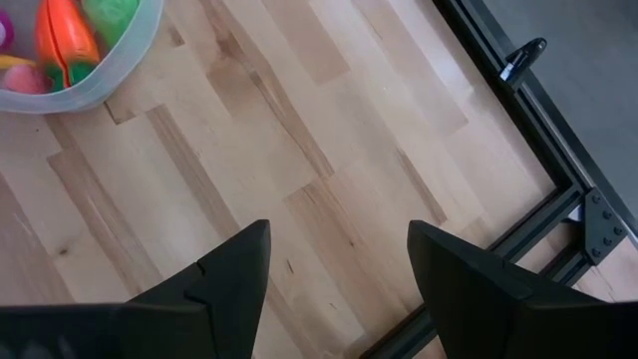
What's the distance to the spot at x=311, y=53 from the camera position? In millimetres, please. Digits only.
334
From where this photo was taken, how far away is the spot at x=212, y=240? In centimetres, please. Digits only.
27.9
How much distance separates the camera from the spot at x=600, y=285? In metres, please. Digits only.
0.346
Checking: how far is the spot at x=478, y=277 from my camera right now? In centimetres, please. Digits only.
7.0
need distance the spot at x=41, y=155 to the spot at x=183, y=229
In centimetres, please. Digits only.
13.0
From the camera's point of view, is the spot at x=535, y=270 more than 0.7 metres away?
no
